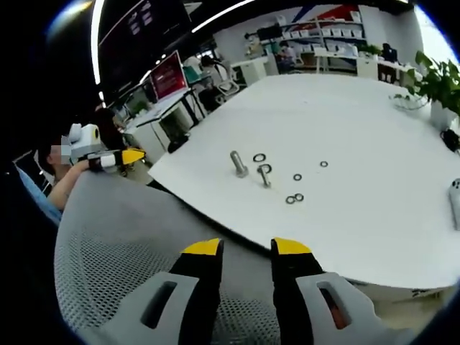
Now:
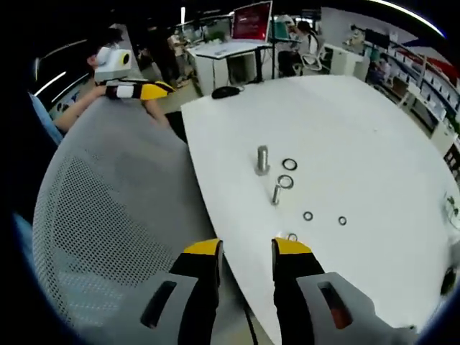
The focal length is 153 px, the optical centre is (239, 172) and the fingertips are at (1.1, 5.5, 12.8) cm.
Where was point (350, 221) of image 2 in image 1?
[330, 162]
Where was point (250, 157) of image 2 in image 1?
[227, 170]
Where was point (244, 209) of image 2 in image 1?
[248, 203]
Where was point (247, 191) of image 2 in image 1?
[241, 191]
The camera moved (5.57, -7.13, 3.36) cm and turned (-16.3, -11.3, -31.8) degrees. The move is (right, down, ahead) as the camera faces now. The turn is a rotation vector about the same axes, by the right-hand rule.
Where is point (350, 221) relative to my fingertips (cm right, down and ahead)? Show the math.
Match in image 1: (330, 162)
Lens distortion: too large to triangulate
Depth ≈ 23.2 cm
Right of the camera ≈ 21.9 cm
Down from the camera ≈ 9.7 cm
From the fingertips = (right, down, depth) - fingertips = (21.9, 9.7, 23.2) - (1.1, 5.5, 12.8) = (20.8, 4.2, 10.4) cm
Would closing now pinch that exact spot? no
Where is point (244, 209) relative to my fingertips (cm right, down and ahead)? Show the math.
Match in image 1: (248, 203)
Lens distortion: small
Without the rotation = (248, 203) rotated by (16.3, 11.3, 31.8) degrees = (271, 170)
Disparity in y = 170 - 209 = -39 px
Pixels from centre = 170 - 172 = -2 px
Depth = (focal length × move down - pixels from centre × move ahead) / disparity = (153 × (-7.13) - (-2) × 3.36) / (-39) = (-1090.89 - (-6.72)) / (-39) = -1084.17 / (-39) = 27.8 cm
Right of the camera = (x - centre x) × depth / focal length = (244 - 239) × 27.8 / 153 = 0.9 cm
Down from the camera = (y - centre y) × depth / focal length = (209 - 172) × 27.8 / 153 = 6.7 cm
From the fingertips = (right, down, depth) - fingertips = (0.9, 6.7, 27.8) - (1.1, 5.5, 12.8) = (-0.2, 1.2, 15.0) cm
Would closing now pinch that exact spot? no
